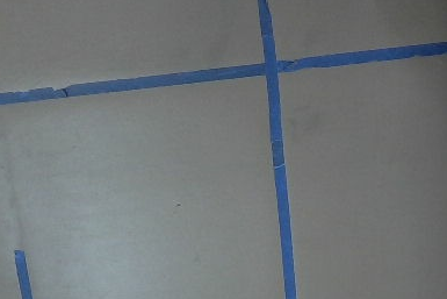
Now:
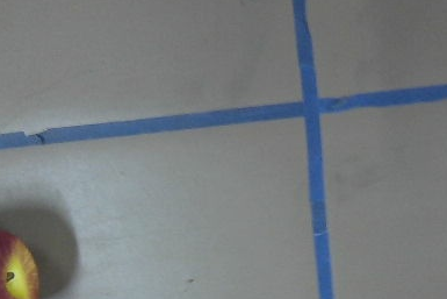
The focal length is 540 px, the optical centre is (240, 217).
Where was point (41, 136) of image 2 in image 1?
[65, 91]
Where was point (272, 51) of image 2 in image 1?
[240, 25]
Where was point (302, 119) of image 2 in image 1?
[264, 77]
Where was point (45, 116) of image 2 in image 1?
[69, 75]
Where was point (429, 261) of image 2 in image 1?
[363, 189]
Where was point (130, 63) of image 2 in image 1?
[134, 34]
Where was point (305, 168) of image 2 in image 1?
[267, 115]
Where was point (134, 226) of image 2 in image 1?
[135, 161]
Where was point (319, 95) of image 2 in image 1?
[277, 59]
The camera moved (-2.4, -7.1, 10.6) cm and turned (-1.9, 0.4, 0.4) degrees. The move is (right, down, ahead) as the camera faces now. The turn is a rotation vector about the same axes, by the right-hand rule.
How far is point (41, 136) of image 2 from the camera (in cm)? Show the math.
In image 1: (65, 91)
Lens distortion: small
With the camera's turn undone = (65, 91) rotated by (1.9, -0.4, -0.4) degrees = (58, 73)
Shift in y = 73 − 136 = -63 px
Pixels from centre = 73 − 217 = -144 px
Depth = (focal length × move down − pixels from centre × move ahead) / shift = (540 × (-7.1) − (-144) × 10.6) / (-63) = (-3834 − (-1526.4)) / (-63) = -2307.6 / (-63) = 36.6 cm
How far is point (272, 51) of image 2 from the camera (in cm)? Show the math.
In image 1: (240, 25)
Lens distortion: small
With the camera's turn undone = (240, 25) rotated by (1.9, -0.4, -0.4) degrees = (235, 5)
Shift in y = 5 − 51 = -46 px
Pixels from centre = 5 − 217 = -212 px
Depth = (focal length × move down − pixels from centre × move ahead) / shift = (540 × (-7.1) − (-212) × 10.6) / (-46) = (-3834 − (-2247.2)) / (-46) = -1586.8 / (-46) = 34.5 cm
